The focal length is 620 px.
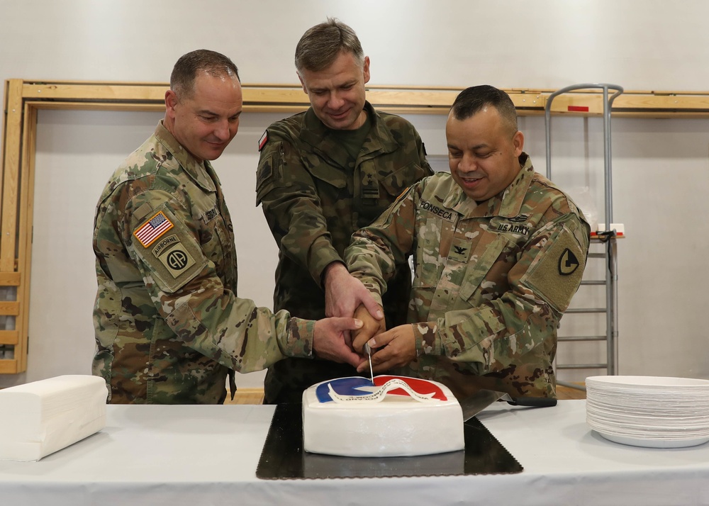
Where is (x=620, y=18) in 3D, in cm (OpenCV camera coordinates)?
(208, -183, 480)

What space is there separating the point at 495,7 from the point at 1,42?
367cm

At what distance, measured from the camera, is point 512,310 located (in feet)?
5.43

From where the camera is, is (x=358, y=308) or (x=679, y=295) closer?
(x=358, y=308)

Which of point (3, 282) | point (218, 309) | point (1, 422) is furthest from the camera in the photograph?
point (3, 282)

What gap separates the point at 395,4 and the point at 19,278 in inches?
135

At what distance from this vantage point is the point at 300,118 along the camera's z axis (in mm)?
2258

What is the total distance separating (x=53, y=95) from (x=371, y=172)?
328 cm

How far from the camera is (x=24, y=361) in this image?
14.7 feet

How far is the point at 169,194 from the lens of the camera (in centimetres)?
167

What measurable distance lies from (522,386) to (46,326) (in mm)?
3926

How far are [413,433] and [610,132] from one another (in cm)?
407

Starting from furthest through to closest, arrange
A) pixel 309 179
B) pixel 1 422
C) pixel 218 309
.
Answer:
pixel 309 179
pixel 218 309
pixel 1 422

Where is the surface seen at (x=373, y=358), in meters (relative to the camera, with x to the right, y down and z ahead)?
(0.05, 0.28, 1.65)

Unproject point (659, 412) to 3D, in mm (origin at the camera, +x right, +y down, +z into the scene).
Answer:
(570, 297, 1148)

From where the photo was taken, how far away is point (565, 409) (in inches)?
60.0

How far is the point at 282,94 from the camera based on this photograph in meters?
4.48

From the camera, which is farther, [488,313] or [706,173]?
[706,173]

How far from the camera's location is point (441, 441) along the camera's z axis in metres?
1.15

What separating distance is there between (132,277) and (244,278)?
115 inches

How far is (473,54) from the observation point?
4723mm

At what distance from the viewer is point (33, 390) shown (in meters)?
1.13
